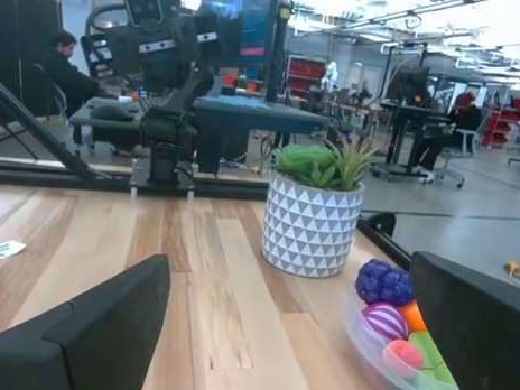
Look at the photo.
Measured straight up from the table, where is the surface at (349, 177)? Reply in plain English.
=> Relative to the table, the height of the surface at (349, 177) is 13.1 cm.
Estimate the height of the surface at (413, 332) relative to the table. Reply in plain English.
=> Measured up from the table, the surface at (413, 332) is at 4.1 cm.
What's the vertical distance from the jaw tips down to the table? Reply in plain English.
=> The fingertips are 19.8 cm off the table.
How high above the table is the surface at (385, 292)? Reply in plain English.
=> Relative to the table, the height of the surface at (385, 292) is 6.8 cm.
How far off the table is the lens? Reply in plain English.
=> The camera is 25.2 cm above the table.
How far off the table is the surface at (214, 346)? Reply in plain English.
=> The surface at (214, 346) is 0.0 cm above the table.
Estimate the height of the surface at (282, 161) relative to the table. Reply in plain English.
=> Measured up from the table, the surface at (282, 161) is at 13.6 cm.
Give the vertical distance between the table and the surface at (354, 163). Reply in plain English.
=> Relative to the table, the height of the surface at (354, 163) is 15.0 cm.
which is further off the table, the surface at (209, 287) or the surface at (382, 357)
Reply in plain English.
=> The one that's higher is the surface at (382, 357).
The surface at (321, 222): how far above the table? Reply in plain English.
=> The surface at (321, 222) is 8.1 cm above the table.
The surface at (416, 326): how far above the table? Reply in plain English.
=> Measured up from the table, the surface at (416, 326) is at 4.7 cm.
